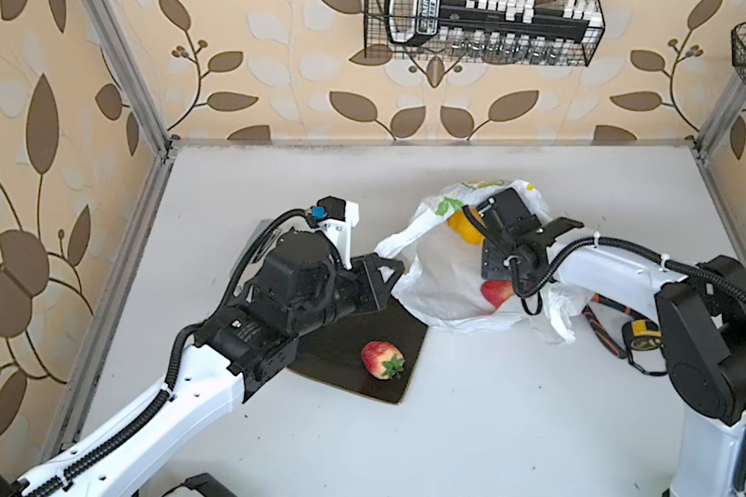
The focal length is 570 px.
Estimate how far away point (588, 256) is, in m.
0.64
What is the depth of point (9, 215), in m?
0.81
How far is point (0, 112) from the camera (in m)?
0.79
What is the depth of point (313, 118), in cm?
122.5
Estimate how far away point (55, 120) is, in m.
0.93
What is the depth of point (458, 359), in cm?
92.1
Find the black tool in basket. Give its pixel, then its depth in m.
(415, 13), 0.862 m
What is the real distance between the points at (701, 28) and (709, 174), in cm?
33.9
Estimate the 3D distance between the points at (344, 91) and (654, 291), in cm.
77.0
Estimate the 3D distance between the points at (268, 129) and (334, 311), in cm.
69.1
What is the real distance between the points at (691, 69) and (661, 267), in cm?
71.2
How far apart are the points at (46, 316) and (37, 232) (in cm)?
13.3
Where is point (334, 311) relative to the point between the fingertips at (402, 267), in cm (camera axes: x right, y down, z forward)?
-7.9, 3.7, -11.6
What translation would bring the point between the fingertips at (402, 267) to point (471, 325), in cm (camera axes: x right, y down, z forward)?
10.4, 10.0, 10.1
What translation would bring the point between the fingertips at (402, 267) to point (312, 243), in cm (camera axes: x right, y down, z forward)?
-9.6, -4.4, -17.1
